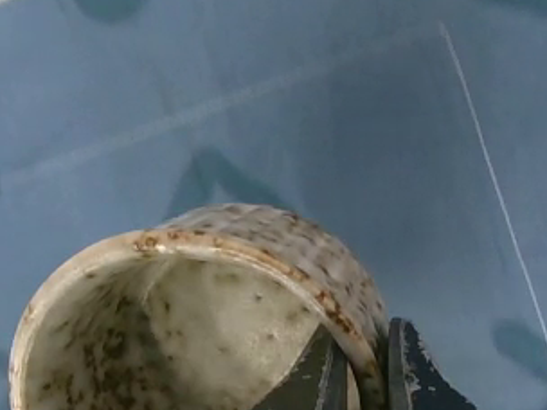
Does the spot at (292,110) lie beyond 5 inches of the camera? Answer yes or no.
yes
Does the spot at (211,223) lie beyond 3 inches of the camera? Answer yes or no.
yes
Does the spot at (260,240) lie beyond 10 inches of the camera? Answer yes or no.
no
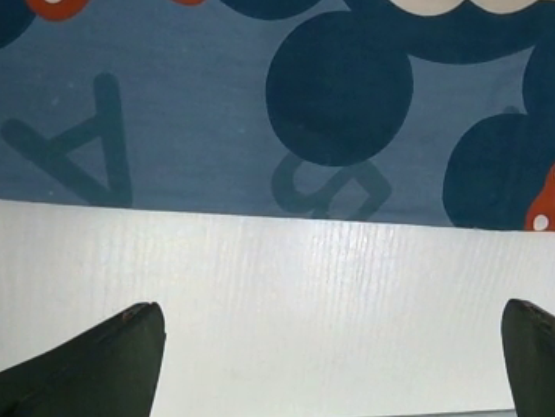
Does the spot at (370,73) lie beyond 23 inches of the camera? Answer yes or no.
no
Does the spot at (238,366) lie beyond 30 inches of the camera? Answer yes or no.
no
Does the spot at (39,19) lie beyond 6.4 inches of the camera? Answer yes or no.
yes
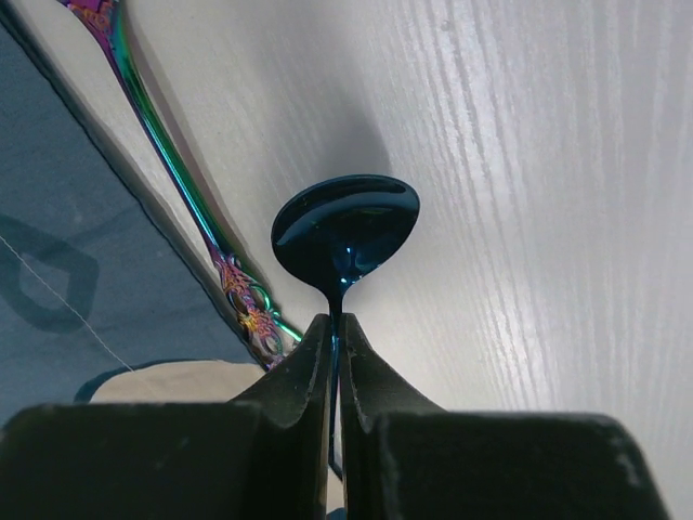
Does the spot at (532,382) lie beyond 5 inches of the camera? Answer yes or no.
yes
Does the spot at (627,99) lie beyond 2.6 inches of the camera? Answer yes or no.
yes
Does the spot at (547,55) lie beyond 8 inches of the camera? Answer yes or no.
no
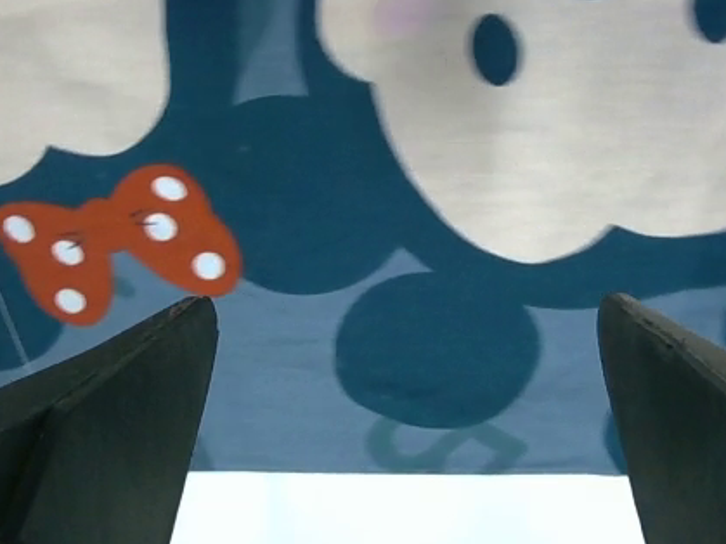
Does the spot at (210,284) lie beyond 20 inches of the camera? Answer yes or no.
no
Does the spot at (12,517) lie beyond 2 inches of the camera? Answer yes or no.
yes
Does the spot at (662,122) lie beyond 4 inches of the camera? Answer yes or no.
yes
